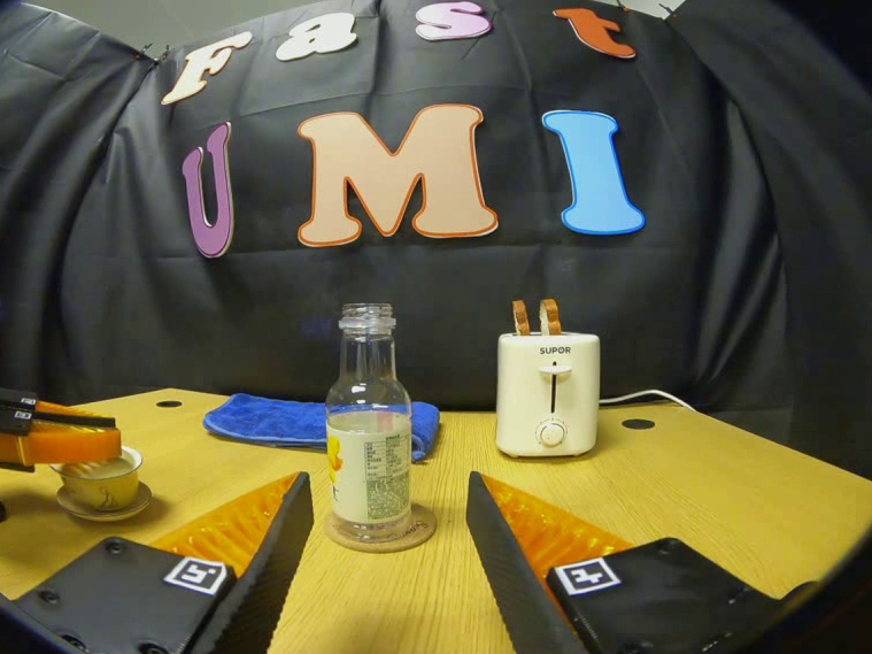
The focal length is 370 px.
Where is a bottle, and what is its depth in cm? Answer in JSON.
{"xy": [367, 437], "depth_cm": 22.3}
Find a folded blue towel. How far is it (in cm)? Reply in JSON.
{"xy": [270, 417], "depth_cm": 48.8}
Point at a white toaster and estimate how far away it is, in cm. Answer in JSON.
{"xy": [546, 392], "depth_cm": 37.8}
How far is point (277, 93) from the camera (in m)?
0.691
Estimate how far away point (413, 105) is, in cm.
61.7
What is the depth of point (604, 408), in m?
0.576
